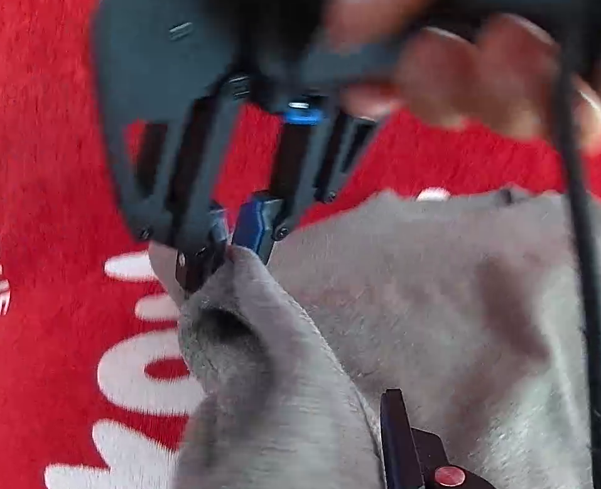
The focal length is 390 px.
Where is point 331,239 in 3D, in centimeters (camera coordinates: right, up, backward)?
(2.2, 0.4, -27.9)

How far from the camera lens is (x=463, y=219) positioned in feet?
0.955

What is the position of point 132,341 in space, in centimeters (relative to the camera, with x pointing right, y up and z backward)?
(-12.2, -6.5, -25.4)

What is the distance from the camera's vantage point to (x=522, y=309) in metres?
0.191

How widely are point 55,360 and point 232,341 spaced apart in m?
0.225

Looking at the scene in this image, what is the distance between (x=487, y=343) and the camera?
187 mm

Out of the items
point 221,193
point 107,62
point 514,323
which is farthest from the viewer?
point 221,193

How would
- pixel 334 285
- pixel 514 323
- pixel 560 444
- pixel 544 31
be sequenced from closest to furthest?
pixel 544 31
pixel 560 444
pixel 514 323
pixel 334 285

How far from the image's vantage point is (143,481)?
17.7 cm

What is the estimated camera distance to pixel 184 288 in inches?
6.00

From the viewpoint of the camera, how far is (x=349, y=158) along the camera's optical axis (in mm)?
168

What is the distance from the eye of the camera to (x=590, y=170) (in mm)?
313

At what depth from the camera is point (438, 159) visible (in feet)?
1.015

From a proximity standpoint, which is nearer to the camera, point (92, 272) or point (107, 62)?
point (107, 62)

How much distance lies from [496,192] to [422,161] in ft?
0.246

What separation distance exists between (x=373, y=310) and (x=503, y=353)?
0.079 meters

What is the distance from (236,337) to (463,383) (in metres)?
0.119

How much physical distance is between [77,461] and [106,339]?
0.095m

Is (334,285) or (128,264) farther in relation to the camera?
(128,264)

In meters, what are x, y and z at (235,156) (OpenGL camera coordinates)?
(-0.052, 0.070, -0.300)

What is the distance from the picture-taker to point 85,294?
30.2cm

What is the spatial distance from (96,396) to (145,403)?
42 mm

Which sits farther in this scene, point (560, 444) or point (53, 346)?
point (53, 346)
